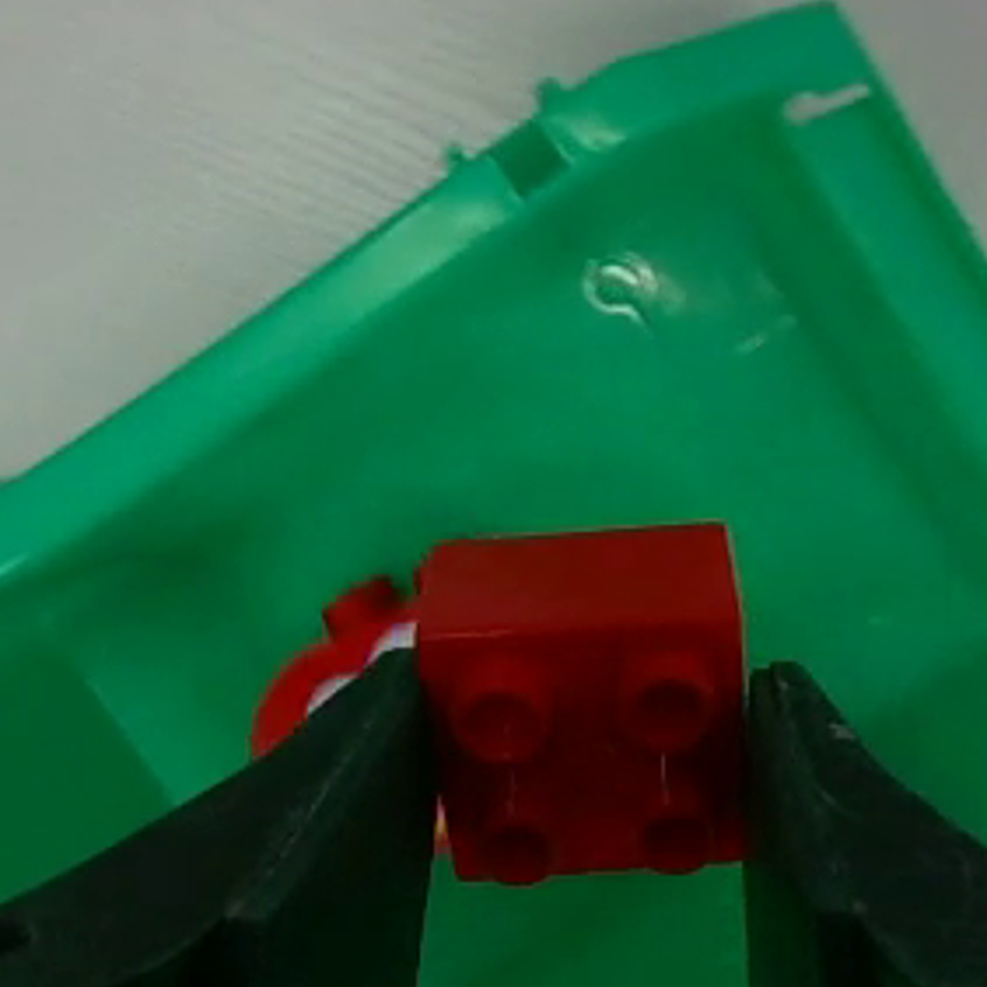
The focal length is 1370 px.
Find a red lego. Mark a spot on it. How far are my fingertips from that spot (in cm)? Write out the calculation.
Where the fingertips would meet: at (579, 687), depth ≈ 14.9 cm
Red lego: at (579, 652), depth ≈ 13.2 cm
Forward = object depth − fingertip depth = 13.2 − 14.9 = -1.7 cm
Right of the fingertips ≈ 0.1 cm
Down from the fingertips ≈ -0.5 cm
Total distance = √(forward² + right² + down²) = √((-1.7)² + 0.1² + (-0.5)²) = 1.8 cm
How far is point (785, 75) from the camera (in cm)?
18.8
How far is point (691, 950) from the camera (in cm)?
20.6
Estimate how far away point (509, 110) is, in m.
0.24
